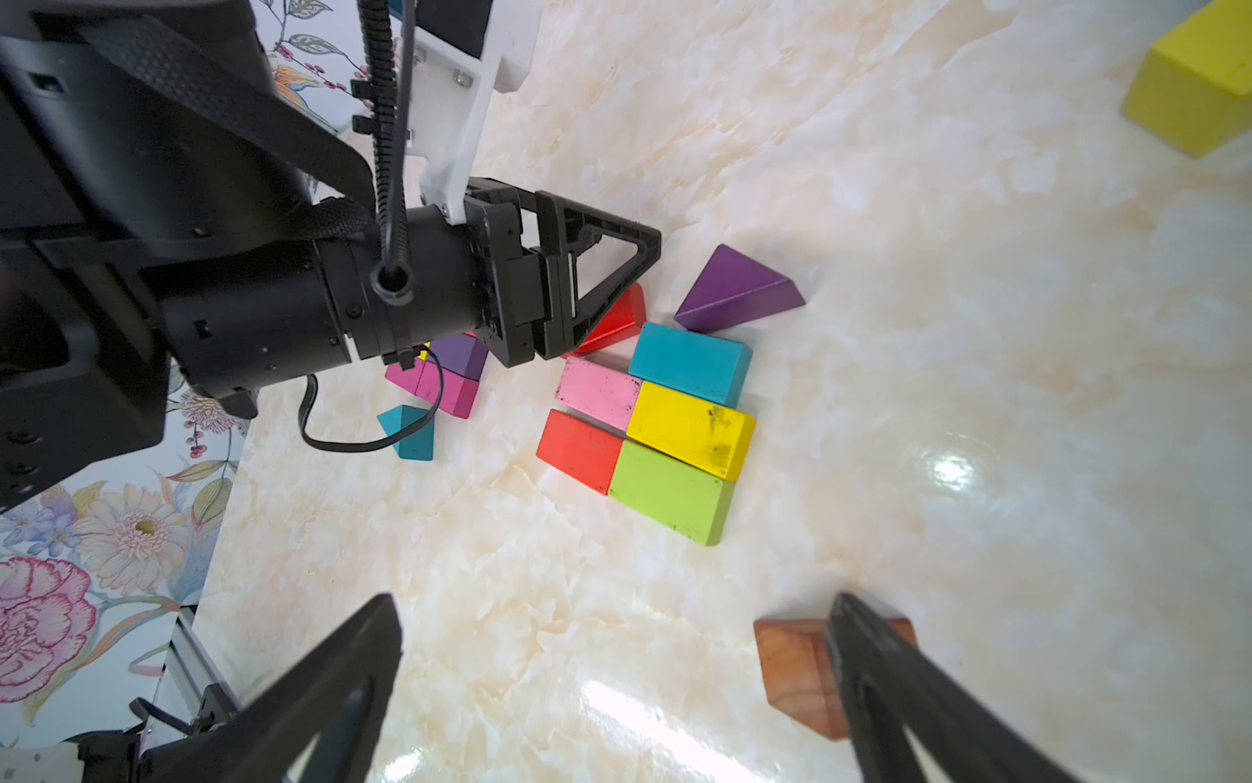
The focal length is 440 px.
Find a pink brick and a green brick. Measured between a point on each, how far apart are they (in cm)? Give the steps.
Pink brick: at (597, 389), depth ≈ 25.8 cm
Green brick: at (662, 487), depth ≈ 22.0 cm
Offset in the image plane ≈ 5.6 cm
Depth offset = 25.8 - 22.0 = 3.8 cm
Distance = √(offset in the image plane² + depth offset²) = √(5.6² + 3.8²) = 6.8 cm
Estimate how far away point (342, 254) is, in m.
0.162
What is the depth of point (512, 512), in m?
0.297
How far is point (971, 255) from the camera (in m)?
0.179
